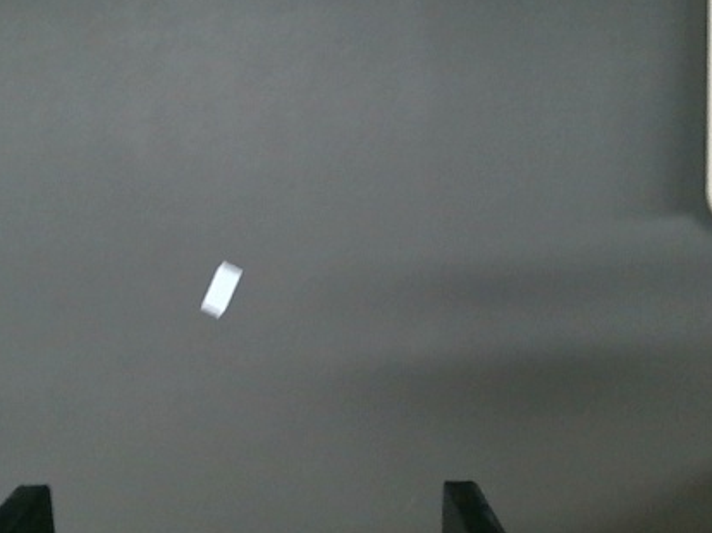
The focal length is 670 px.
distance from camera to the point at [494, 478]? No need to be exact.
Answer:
54 cm
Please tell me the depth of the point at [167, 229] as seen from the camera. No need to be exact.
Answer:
50 cm
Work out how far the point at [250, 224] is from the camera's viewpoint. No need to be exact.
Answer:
50 cm
